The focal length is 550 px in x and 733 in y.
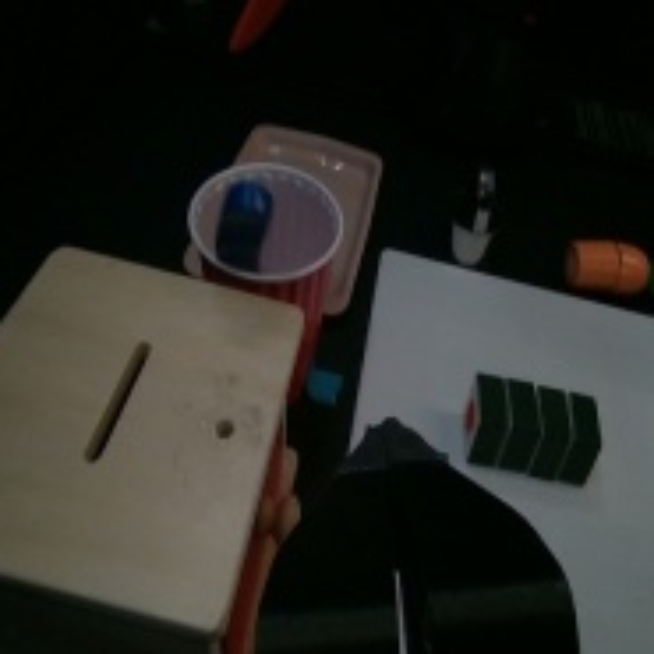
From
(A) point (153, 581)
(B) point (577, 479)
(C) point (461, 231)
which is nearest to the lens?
(A) point (153, 581)

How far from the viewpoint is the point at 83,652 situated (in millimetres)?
261

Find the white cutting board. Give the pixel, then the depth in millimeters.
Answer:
(645, 585), 345 millimeters

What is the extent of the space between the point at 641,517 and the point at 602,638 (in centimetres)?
8.8

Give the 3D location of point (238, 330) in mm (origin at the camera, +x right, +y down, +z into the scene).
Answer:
(-47, 2, 300)

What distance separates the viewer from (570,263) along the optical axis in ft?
1.74

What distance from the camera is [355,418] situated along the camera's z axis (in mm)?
411

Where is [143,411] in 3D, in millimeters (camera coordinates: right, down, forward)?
(-87, 30, 265)

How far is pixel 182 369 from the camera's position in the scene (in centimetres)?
28.2

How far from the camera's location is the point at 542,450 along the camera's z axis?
37.8cm

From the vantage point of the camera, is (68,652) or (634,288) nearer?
(68,652)

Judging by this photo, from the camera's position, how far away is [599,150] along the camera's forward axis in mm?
687

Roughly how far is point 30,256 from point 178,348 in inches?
11.53

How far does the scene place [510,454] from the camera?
1.261 feet

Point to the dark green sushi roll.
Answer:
(546, 429)

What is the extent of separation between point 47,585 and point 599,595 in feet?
1.05

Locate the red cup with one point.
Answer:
[277,238]

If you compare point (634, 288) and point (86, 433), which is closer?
point (86, 433)

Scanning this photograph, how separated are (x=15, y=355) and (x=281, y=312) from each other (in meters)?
0.13

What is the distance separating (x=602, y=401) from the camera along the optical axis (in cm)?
43.8

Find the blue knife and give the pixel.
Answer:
[238, 224]
